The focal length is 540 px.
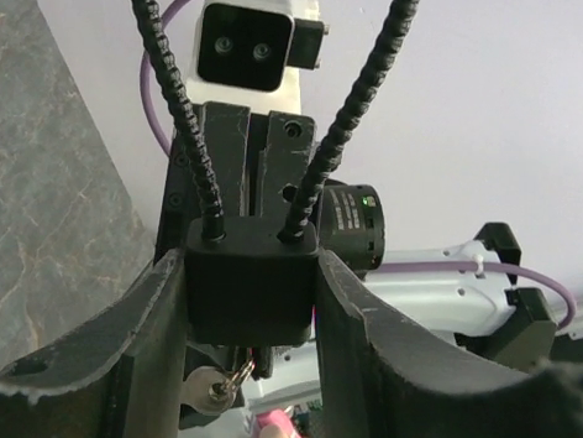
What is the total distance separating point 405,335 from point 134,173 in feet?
2.262

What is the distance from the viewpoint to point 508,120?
2.312 ft

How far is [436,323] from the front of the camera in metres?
0.422

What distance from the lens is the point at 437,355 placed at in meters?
0.081

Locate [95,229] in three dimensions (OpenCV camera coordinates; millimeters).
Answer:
(-223, 12, 596)

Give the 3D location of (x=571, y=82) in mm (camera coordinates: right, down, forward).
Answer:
(350, -172, 684)

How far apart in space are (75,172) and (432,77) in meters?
0.455

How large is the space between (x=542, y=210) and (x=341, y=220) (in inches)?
20.75

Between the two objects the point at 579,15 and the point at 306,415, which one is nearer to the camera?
the point at 579,15

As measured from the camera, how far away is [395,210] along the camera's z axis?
75.7cm

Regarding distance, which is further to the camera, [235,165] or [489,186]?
[489,186]

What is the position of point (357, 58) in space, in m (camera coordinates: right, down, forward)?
(0.083, -0.205, 0.683)

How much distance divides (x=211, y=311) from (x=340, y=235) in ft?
0.619

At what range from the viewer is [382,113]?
2.320 ft

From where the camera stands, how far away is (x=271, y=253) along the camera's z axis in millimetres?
132

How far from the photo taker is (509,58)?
0.677m

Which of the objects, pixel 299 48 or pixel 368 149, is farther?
pixel 368 149

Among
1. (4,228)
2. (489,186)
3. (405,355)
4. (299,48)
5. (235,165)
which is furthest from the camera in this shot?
(489,186)

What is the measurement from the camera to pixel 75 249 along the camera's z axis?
0.550 meters

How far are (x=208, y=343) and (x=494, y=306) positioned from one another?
0.322m

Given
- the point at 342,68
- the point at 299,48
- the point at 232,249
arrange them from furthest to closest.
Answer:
the point at 342,68
the point at 299,48
the point at 232,249

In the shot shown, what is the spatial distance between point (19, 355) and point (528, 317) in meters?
0.400

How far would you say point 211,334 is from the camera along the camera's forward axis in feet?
0.458
